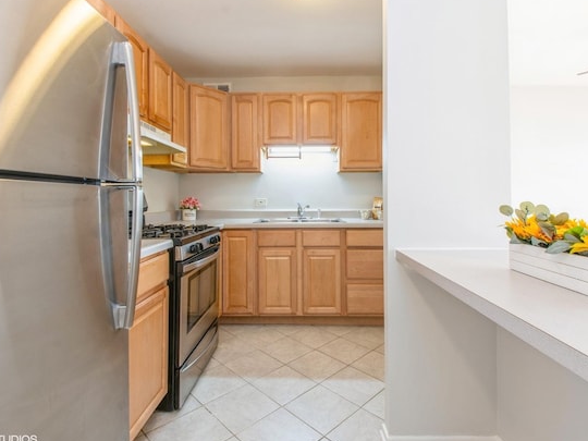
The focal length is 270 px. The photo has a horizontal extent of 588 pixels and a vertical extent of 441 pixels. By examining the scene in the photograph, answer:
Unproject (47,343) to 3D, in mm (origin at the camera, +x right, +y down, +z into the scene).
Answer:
(-636, 316, 710)

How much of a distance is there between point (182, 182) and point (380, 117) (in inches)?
89.6

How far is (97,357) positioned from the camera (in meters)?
0.88

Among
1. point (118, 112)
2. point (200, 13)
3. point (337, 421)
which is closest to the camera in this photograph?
point (118, 112)

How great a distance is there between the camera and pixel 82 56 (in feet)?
2.53

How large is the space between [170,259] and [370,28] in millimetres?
2297

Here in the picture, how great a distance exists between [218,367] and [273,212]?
64.5 inches

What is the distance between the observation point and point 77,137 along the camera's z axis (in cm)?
78

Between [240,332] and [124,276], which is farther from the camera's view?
[240,332]

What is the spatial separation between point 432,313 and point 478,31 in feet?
4.05

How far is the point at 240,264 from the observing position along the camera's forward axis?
8.31ft

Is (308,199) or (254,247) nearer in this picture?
(254,247)

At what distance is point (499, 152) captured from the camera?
3.79ft

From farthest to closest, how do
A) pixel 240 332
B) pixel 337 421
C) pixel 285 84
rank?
1. pixel 285 84
2. pixel 240 332
3. pixel 337 421

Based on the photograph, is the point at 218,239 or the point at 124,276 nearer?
the point at 124,276

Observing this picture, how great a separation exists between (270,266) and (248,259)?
211 mm

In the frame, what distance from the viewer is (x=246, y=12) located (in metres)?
1.99

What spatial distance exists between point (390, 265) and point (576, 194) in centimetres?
375

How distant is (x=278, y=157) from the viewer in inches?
120

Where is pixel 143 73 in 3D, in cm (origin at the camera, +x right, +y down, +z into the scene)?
(-106, -103, 189)

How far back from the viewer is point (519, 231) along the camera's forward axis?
0.79m

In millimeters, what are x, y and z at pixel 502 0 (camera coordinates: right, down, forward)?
(893, -943, 1137)

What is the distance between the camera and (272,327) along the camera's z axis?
2545mm
